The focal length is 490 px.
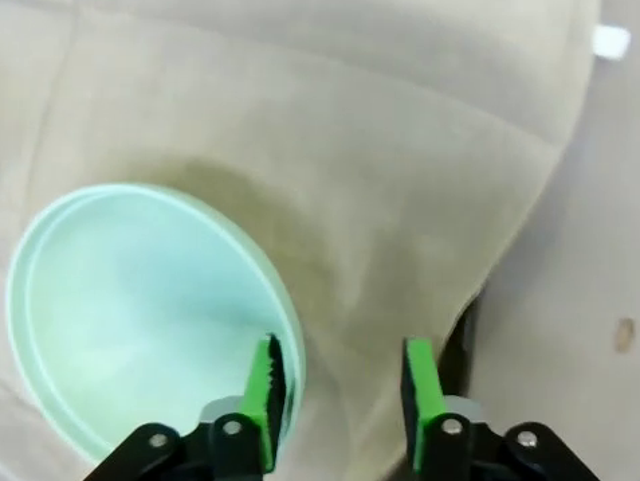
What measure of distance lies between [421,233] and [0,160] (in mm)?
205

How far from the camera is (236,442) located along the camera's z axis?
0.334 ft

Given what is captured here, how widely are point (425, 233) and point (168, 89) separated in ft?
0.375

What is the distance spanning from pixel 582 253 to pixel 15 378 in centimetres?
29.6

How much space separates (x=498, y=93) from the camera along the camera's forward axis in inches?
5.69

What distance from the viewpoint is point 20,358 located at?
16.2 cm

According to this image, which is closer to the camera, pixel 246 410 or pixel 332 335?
pixel 246 410

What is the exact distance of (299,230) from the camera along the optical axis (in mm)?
182

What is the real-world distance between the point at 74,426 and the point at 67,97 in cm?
14.1

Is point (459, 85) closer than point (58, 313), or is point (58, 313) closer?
point (459, 85)

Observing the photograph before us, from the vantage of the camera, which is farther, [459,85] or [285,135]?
[285,135]

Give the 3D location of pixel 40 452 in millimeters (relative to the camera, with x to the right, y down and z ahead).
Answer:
(-164, 123, 234)

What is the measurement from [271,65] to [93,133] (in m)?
0.087

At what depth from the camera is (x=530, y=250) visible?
176 mm

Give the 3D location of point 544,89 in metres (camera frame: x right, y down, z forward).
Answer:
(0.071, -0.048, 0.139)

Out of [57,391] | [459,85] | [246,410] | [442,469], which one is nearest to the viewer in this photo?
[442,469]

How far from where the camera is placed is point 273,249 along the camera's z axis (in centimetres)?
18.6

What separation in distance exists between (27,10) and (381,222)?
0.645ft

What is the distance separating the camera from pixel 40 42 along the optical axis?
191 millimetres

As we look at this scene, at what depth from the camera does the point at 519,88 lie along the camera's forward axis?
141 mm

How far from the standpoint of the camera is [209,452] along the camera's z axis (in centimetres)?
10.1

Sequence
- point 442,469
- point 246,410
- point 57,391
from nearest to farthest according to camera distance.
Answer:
point 442,469 < point 246,410 < point 57,391

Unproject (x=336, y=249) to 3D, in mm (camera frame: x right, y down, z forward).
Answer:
(6, 3, 179)
